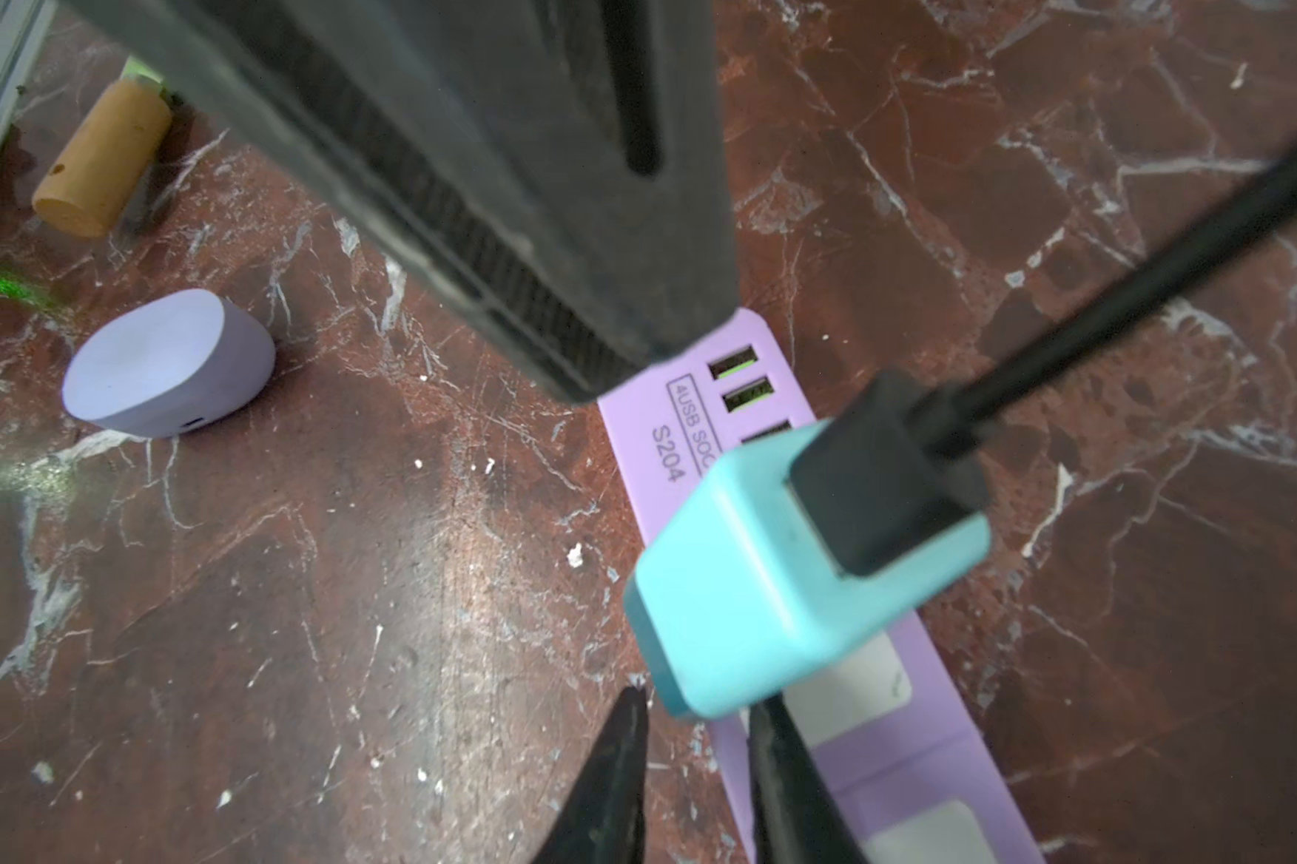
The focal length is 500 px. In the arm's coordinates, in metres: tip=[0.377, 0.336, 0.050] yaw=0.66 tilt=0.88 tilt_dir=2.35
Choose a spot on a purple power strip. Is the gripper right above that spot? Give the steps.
Purple power strip: at (910, 773)
Spot straight below the gripper: (696, 707)
Offset right in the picture ≈ 0.038 m
Offset up in the picture ≈ -0.009 m
Picture right, in the arm's axes = (cos(yaw), sin(yaw)) = (cos(0.66), sin(0.66)) = (0.790, 0.613)
Picture up, in the arm's axes = (-sin(yaw), cos(yaw)) = (-0.613, 0.790)
Move = offset right · picture right + offset up · picture up = 0.038 · (0.790, 0.613) + (-0.009) · (-0.613, 0.790) = (0.036, 0.016) m
New position = tip + move = (0.377, 0.336) + (0.036, 0.016) = (0.413, 0.352) m
Length of the move = √(0.036² + 0.016²) = 0.039 m
Lined up (within 0.02 m)? 0.039 ≥ 0.02, so no
